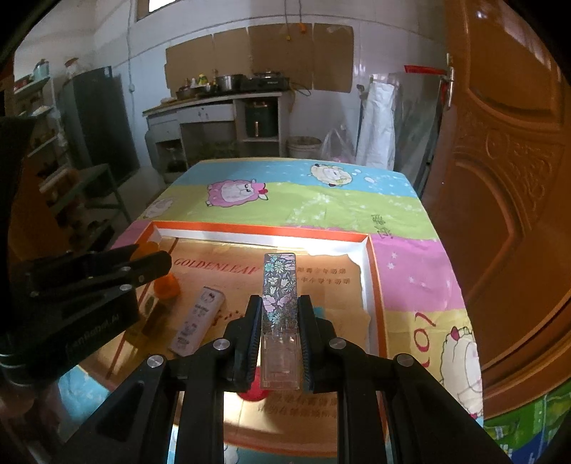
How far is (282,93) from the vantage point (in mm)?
1194

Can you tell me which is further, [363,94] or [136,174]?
[136,174]

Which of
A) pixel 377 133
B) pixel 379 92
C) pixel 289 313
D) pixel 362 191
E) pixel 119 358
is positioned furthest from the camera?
pixel 377 133

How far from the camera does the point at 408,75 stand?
42.76 inches

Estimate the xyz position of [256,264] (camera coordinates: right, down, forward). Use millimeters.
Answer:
(-30, 24, 260)

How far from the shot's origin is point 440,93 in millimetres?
593

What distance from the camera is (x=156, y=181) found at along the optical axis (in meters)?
1.939

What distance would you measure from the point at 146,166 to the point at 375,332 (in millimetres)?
3011

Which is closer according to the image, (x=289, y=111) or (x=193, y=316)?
(x=193, y=316)

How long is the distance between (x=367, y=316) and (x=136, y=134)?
9.762 feet

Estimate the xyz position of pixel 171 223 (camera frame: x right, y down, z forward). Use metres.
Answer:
(-0.154, -0.030, 0.283)

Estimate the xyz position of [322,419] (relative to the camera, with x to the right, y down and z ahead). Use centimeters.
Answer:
(3.4, 14.3, 13.5)

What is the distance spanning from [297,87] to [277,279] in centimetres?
193.0

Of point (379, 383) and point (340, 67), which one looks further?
point (340, 67)

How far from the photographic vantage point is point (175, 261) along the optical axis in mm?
266

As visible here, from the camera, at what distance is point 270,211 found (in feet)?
1.126

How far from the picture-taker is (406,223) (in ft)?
1.049

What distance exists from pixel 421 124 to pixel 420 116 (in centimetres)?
5.5

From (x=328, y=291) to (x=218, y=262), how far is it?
0.446 ft

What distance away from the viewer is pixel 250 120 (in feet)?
4.781

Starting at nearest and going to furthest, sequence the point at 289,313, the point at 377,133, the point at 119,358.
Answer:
1. the point at 289,313
2. the point at 119,358
3. the point at 377,133

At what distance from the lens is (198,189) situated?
16.38 inches

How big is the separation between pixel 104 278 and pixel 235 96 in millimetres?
1551
